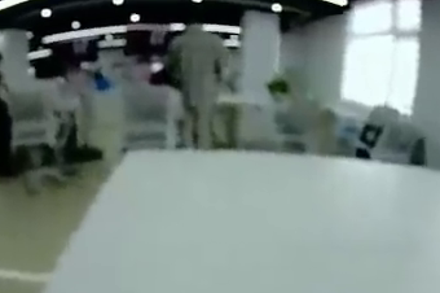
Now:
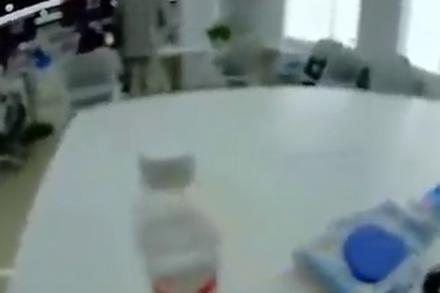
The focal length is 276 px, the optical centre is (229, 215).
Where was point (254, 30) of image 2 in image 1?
[313, 88]
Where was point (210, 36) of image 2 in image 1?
[269, 90]
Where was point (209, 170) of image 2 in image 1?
[258, 257]
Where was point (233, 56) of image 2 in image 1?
[291, 113]
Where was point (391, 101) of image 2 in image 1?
out of view
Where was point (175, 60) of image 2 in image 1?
[233, 110]
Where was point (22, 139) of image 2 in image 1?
[71, 157]
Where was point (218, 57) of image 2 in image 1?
[275, 112]
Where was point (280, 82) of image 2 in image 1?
[335, 151]
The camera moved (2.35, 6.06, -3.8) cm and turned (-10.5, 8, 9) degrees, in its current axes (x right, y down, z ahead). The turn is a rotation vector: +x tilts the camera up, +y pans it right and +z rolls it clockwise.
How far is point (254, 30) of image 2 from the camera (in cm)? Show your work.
Same point in image 1: (313, 88)
Lens distortion: too large to triangulate
Depth ≈ 431.2 cm
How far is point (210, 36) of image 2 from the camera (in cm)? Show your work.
Same point in image 1: (269, 90)
Lens distortion: too large to triangulate
Depth ≈ 292.3 cm
